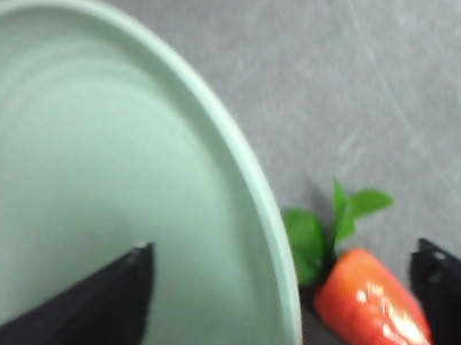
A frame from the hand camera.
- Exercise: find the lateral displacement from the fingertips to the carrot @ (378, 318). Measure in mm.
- 45 millimeters right.
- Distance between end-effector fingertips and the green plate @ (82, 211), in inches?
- 4 inches.
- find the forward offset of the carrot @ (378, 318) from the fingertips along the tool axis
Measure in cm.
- 9 centimeters.
